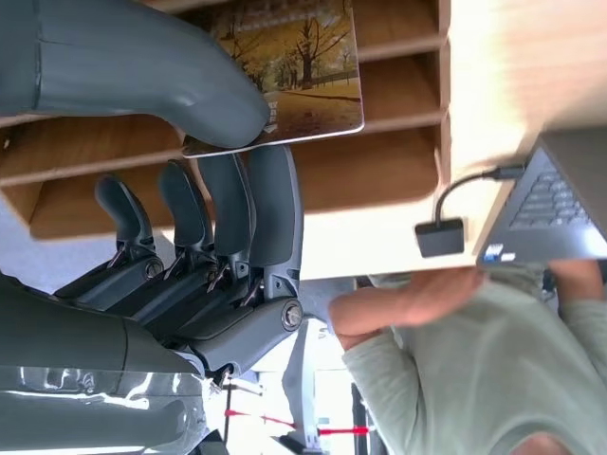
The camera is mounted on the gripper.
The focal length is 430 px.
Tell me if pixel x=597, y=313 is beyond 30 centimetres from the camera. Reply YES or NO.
YES.
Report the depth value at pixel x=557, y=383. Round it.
63 centimetres.
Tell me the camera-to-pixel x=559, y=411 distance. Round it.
61 centimetres.
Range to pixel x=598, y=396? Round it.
62 centimetres.
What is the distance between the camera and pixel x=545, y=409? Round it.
61 centimetres.
